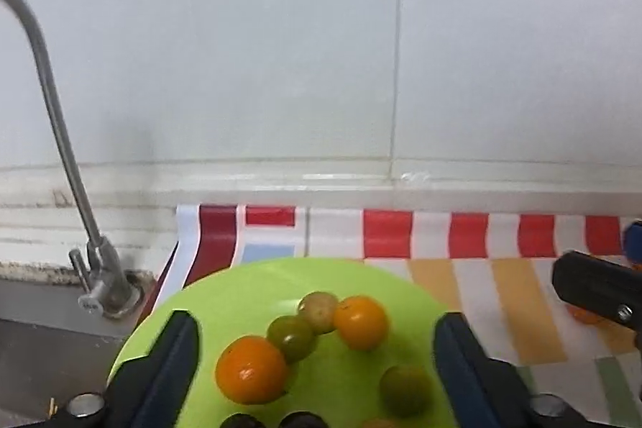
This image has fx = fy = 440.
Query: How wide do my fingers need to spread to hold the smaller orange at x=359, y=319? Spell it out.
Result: three centimetres
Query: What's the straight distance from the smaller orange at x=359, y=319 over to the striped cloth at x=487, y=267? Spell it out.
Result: fourteen centimetres
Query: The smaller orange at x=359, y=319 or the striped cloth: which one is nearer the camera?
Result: the smaller orange
